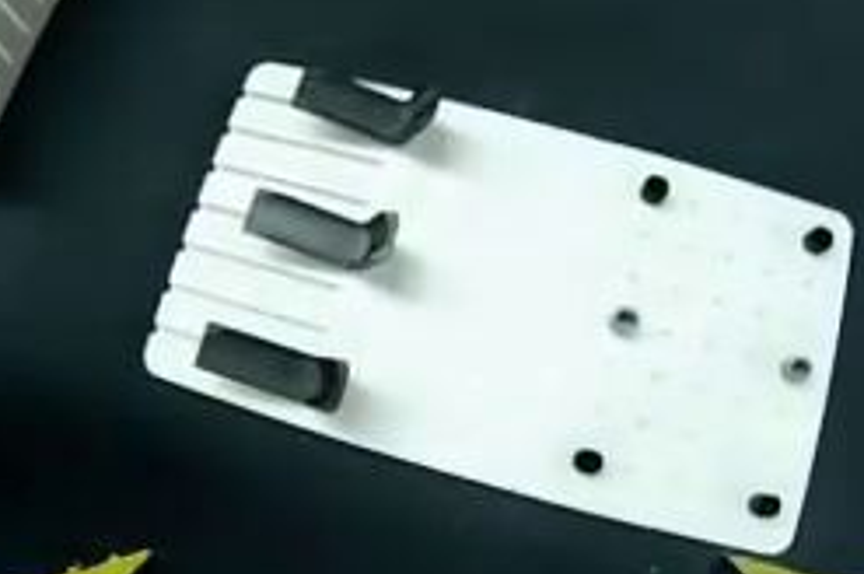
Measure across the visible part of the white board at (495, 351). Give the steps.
Real span ≈ 15.7 cm
Edge pixels: (461, 475), (557, 131)
Span in pixels = √((557 - 461)² + (475 - 131)²) = 357 px
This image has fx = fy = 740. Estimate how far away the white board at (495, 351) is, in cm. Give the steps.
Distance = focal length × real span / span in pixels = 740 × 15.7 / 357 = 32.5 cm
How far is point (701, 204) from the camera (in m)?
0.32
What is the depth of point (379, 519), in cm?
30.5
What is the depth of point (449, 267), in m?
0.32
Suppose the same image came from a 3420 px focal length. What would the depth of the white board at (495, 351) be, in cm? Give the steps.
Distance = focal length × real span / span in pixels = 3420 × 15.7 / 357 = 150.4 cm
